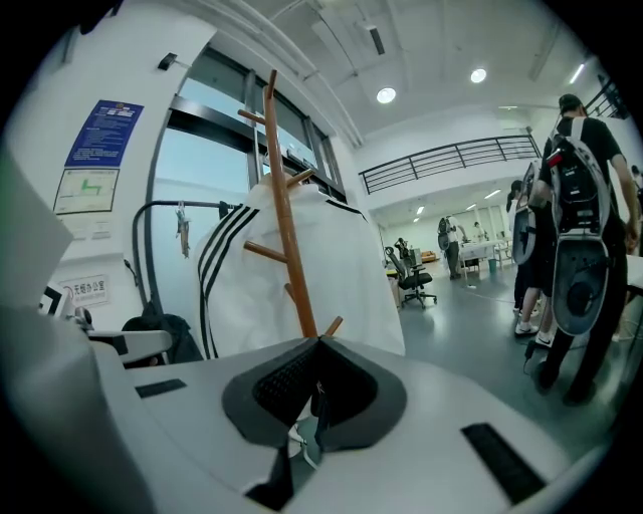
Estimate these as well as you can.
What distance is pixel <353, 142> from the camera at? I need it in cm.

~416.9 centimetres

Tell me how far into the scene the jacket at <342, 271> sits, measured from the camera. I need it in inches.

~15.0 inches

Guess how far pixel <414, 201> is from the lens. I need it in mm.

~3988 millimetres

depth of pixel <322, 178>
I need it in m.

~2.581 metres

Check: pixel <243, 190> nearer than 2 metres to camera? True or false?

true

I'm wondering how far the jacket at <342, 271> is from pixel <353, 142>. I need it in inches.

~216.9 inches

